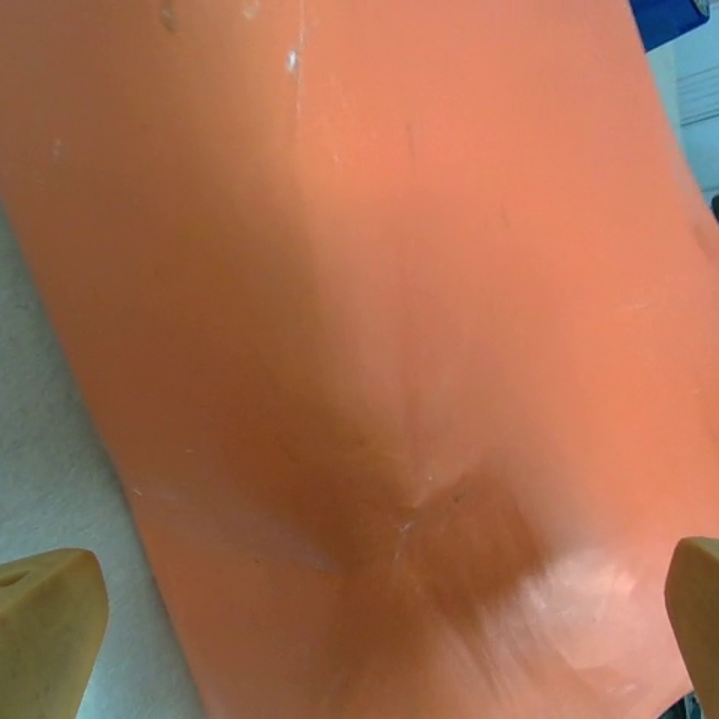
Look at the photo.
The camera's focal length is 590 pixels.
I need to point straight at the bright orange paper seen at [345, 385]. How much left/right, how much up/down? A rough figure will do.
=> 1 centimetre to the left, 3 centimetres up
